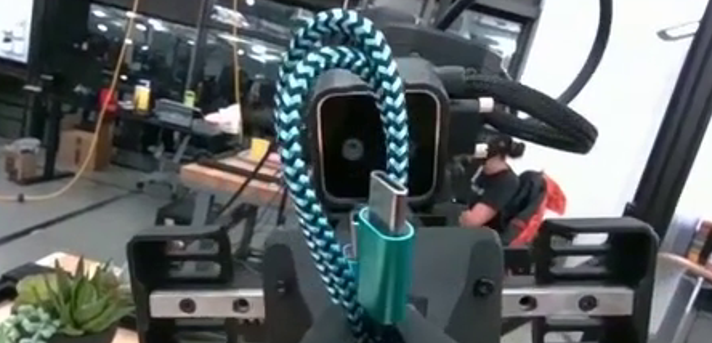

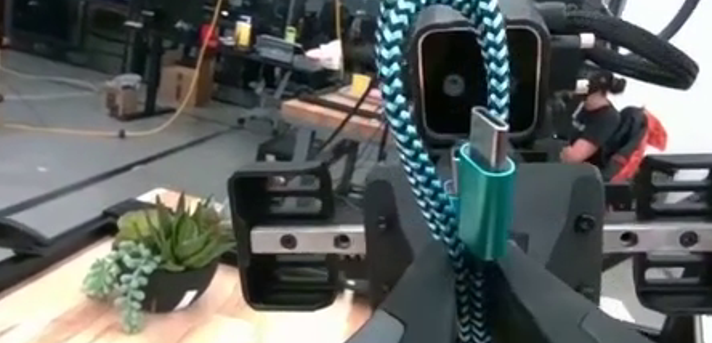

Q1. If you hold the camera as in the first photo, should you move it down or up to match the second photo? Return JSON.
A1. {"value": "down"}

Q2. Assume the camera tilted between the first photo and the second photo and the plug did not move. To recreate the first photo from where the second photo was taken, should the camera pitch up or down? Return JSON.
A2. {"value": "up"}

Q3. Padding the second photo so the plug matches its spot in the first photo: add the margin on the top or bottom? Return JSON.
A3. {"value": "top"}

